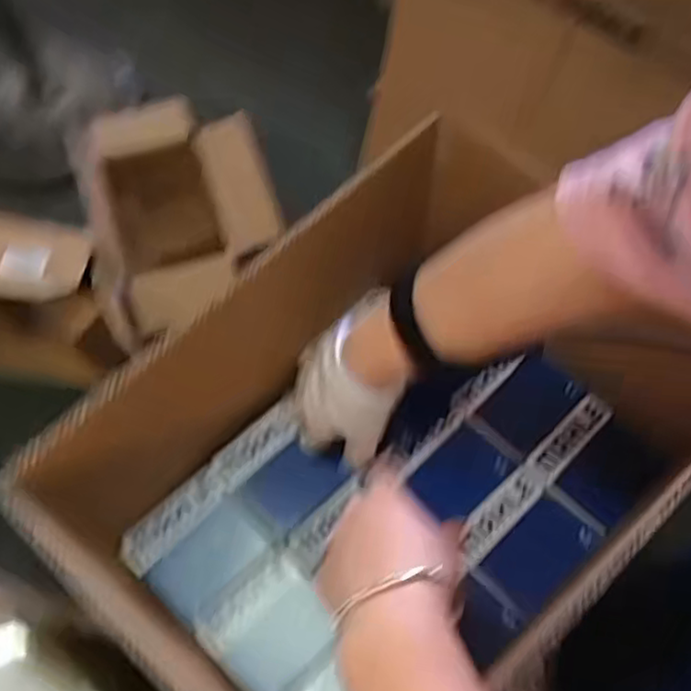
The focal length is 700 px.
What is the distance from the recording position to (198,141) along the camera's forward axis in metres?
1.399

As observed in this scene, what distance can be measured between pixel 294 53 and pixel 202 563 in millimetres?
1224

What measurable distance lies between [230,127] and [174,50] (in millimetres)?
394

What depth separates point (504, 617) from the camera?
0.544m

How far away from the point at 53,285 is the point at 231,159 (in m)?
0.382

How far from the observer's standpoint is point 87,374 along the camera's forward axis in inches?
53.99

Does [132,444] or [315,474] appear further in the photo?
[315,474]

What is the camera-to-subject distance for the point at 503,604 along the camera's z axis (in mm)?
550

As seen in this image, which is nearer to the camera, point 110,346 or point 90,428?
point 90,428

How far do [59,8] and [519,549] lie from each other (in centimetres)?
139.0

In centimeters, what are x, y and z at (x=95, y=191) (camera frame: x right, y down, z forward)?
(-43.7, -25.4, 133.5)

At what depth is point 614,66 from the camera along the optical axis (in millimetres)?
1237

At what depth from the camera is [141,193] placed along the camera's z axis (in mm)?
1376

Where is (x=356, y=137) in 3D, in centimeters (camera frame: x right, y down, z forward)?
(3.1, -47.4, 179.7)

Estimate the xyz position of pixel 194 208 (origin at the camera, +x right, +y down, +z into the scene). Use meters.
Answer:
(-0.278, -0.239, 1.398)

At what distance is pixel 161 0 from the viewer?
1.489 m

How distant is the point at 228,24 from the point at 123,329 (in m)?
0.679

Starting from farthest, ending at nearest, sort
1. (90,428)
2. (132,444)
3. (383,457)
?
(383,457) > (132,444) > (90,428)

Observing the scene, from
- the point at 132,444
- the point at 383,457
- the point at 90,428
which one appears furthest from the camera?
the point at 383,457

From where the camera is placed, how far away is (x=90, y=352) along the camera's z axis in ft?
4.385

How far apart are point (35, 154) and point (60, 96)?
0.428ft

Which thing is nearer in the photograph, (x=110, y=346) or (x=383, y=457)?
(x=383, y=457)

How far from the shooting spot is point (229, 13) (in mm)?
1517
